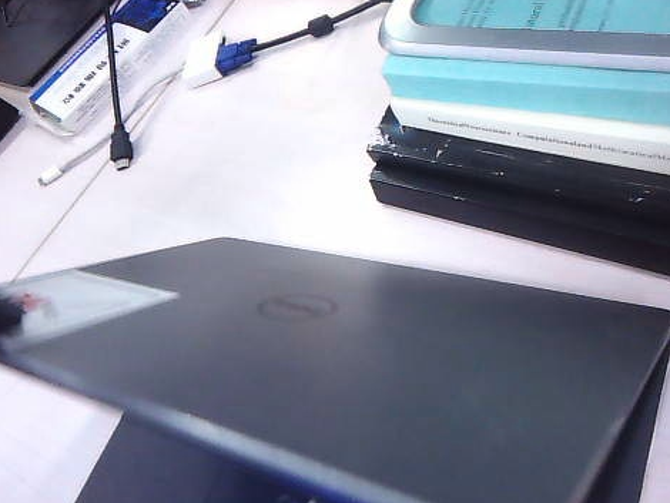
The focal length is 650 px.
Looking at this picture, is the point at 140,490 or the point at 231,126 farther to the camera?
the point at 231,126

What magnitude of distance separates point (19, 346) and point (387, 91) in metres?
0.37

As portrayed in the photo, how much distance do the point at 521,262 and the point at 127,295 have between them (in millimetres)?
232

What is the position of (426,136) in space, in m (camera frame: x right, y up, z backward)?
(0.061, 0.076, -0.426)

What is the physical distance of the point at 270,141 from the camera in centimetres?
57.1

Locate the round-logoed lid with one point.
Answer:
[331,374]

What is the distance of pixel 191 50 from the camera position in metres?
0.68

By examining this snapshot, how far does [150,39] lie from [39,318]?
510 millimetres

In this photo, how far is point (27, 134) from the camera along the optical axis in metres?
0.76

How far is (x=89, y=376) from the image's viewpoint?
0.748 ft

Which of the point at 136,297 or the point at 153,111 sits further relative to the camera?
the point at 153,111

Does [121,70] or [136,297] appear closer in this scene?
[136,297]

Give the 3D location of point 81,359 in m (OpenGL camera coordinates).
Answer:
(-0.093, -0.040, -0.245)

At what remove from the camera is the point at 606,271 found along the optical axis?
374mm

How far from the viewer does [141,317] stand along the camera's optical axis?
0.30 metres

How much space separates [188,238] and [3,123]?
0.37m

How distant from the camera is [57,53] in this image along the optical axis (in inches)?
32.35

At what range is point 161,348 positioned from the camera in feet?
0.86
